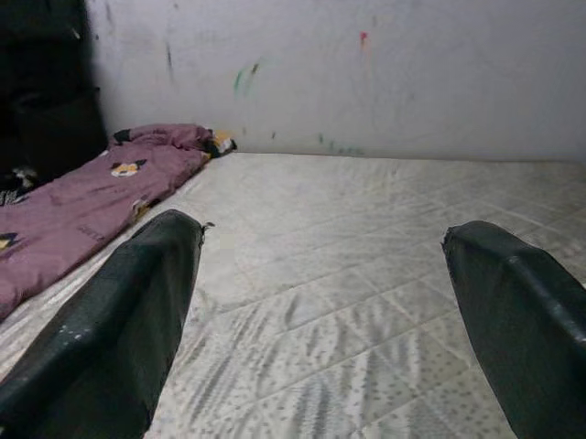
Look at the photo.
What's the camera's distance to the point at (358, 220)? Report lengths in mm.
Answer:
It's roughly 947 mm from the lens.
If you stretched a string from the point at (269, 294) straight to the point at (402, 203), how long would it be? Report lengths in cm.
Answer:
Roughly 48.7 cm in a straight line.
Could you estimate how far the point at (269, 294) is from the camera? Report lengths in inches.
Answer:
The camera is 28.3 in from the point at (269, 294).
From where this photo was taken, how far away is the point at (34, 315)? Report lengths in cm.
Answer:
About 71.8 cm.
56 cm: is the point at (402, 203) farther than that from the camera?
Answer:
yes
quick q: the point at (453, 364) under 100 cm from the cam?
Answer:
yes
